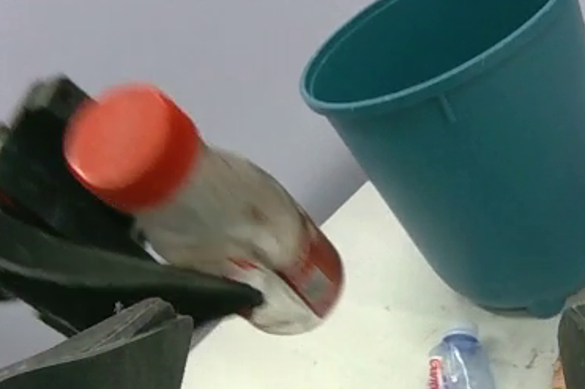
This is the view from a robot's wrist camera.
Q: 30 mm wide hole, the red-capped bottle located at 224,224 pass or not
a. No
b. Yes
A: a. No
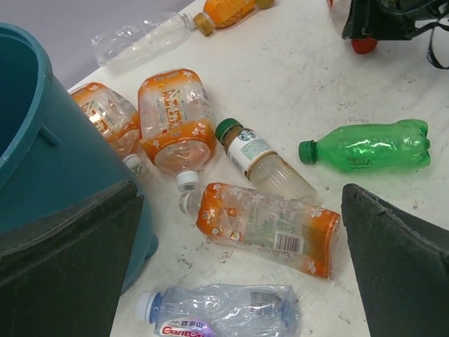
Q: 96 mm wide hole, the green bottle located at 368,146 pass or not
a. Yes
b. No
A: a. Yes
